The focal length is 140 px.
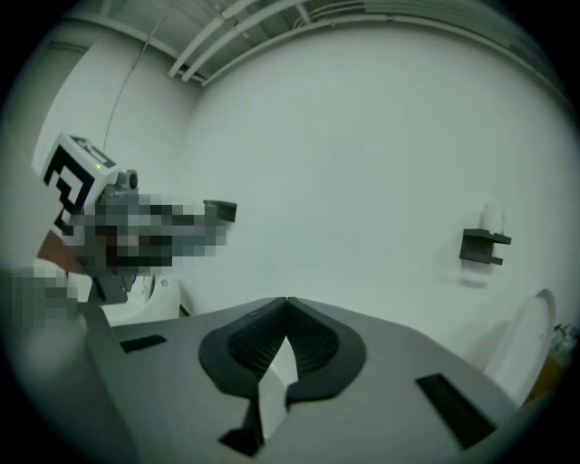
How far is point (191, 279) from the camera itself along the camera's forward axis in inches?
37.73

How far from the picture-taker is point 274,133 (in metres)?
0.604

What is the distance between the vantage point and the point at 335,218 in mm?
476

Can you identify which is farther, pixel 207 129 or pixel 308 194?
pixel 207 129

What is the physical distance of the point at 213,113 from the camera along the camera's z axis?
3.040 ft

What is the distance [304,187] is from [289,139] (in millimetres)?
256

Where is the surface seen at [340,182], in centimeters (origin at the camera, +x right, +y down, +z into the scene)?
(18.0, -16.9, 46.7)

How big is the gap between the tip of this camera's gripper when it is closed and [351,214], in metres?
0.420

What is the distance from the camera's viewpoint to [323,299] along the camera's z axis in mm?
490

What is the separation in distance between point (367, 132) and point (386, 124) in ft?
0.282

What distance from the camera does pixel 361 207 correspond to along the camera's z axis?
436mm

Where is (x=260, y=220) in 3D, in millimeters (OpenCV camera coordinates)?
(-142, -38, 631)

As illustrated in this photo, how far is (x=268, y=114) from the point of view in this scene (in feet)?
2.054

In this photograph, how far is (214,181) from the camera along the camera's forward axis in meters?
0.821

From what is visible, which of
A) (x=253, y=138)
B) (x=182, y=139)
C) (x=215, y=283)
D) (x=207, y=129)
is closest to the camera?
(x=253, y=138)

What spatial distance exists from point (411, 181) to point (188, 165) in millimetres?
1608

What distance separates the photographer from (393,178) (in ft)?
1.256

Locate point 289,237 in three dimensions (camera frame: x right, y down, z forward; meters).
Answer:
(-0.005, 0.038, 0.561)

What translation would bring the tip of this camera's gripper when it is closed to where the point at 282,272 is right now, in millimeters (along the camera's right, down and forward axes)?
(-30, 136, 468)

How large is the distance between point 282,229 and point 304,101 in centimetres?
64.2

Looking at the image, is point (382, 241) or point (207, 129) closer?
point (382, 241)

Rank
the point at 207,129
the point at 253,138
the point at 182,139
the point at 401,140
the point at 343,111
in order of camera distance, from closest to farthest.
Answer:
1. the point at 401,140
2. the point at 343,111
3. the point at 253,138
4. the point at 207,129
5. the point at 182,139

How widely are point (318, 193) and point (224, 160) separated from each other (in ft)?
2.221

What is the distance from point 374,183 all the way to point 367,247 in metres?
0.222

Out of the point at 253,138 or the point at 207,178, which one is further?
the point at 207,178

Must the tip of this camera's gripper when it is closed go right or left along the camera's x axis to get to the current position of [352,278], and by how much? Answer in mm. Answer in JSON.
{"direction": "right", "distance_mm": 227}

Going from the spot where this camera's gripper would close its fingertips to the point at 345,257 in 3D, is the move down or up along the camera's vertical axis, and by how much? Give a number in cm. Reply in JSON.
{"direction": "down", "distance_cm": 5.0}
